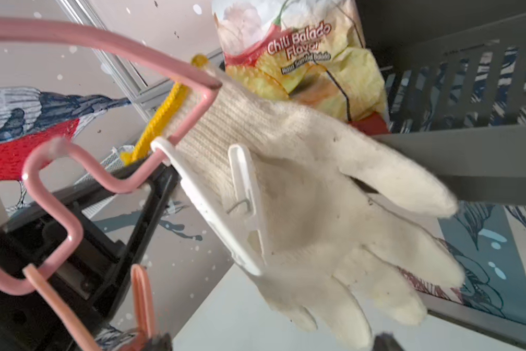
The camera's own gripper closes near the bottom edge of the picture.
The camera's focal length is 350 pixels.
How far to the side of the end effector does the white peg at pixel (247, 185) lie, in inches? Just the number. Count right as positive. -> -0.5
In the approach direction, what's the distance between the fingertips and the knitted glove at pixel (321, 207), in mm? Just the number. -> 105
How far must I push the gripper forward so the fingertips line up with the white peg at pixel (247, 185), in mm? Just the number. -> 90
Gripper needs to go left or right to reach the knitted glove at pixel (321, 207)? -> right
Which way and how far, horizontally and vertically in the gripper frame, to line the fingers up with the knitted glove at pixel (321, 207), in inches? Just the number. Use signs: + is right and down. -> 1.2, 1.2
